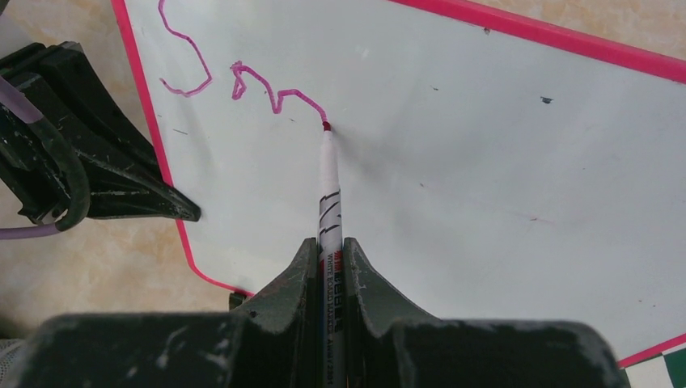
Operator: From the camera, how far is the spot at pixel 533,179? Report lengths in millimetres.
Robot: 159
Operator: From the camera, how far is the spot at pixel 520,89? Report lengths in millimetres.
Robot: 132
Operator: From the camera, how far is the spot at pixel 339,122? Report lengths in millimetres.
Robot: 163
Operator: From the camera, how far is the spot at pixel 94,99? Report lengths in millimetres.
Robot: 212
